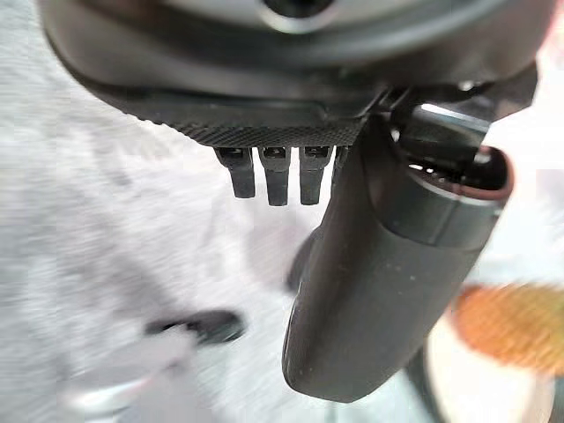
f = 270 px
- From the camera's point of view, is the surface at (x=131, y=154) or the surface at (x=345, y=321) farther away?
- That's the surface at (x=131, y=154).
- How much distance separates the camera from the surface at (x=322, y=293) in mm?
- Its depth is about 73 millimeters.
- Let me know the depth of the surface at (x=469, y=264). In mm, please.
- Looks like 58 millimeters.
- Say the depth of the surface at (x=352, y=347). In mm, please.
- 76 millimeters or so.
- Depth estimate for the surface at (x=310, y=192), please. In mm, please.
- 166 millimeters.
